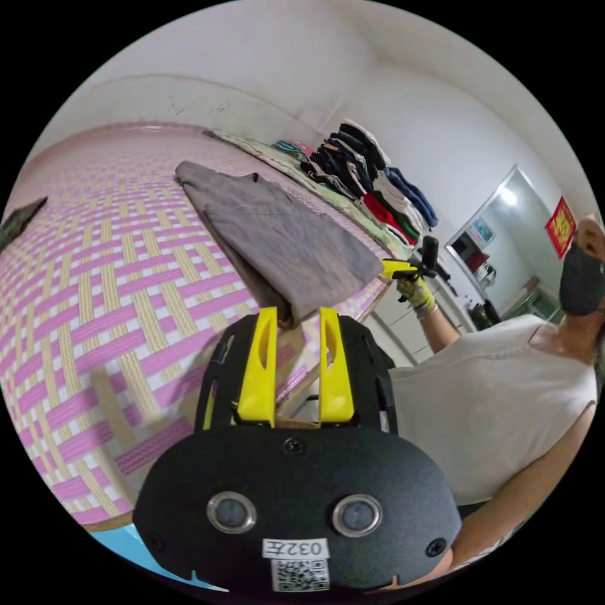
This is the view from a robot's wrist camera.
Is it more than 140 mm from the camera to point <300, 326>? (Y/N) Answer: Y
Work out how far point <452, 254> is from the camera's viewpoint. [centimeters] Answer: around 172.0 cm
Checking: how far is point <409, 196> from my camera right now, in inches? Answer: around 29.7 in
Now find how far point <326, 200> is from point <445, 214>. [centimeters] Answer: around 180.5 cm
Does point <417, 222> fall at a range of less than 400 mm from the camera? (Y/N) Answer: N
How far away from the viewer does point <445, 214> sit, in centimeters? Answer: around 158.6 cm
